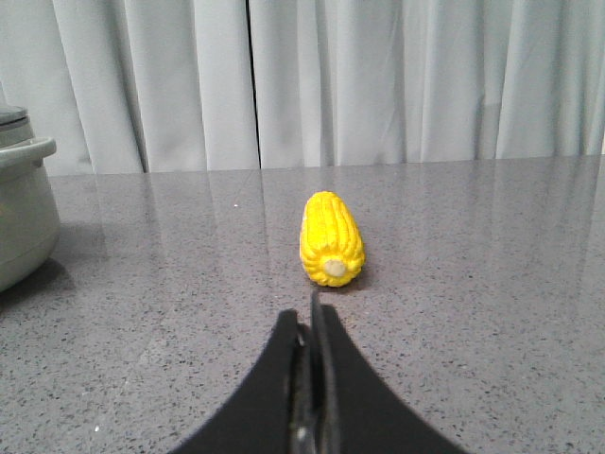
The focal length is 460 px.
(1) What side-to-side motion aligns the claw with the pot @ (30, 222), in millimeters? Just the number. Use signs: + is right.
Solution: -225
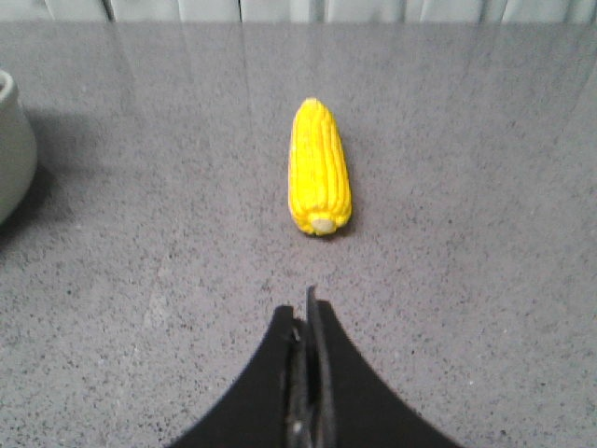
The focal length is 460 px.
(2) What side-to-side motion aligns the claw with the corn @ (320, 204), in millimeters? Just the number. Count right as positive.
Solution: +15
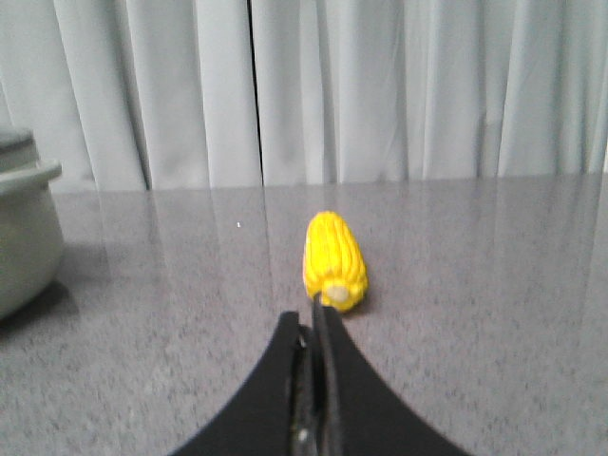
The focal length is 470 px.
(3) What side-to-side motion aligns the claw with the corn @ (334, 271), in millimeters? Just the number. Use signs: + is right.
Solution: +21
